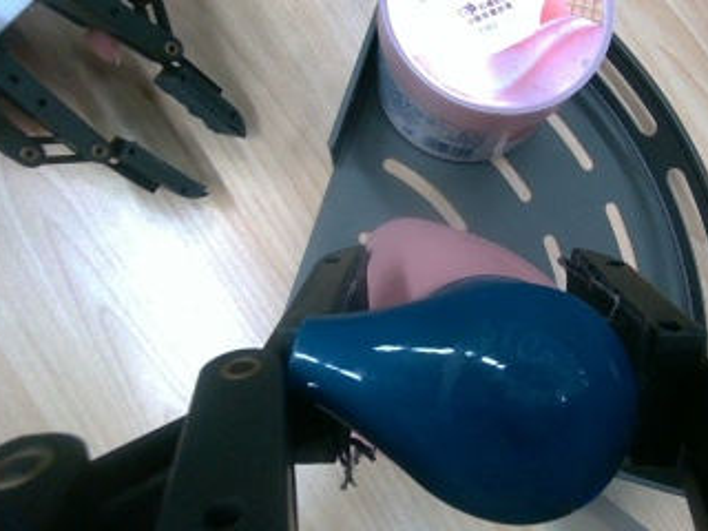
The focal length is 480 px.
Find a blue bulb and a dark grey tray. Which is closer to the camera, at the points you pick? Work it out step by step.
Blue bulb: at (476, 377), depth ≈ 6.9 cm
Dark grey tray: at (370, 198), depth ≈ 24.8 cm
Compare the depths: 6.9 < 24.8
Closer to the camera: blue bulb
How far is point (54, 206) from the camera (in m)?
0.232
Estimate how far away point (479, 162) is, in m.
0.256
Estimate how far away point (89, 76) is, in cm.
23.9
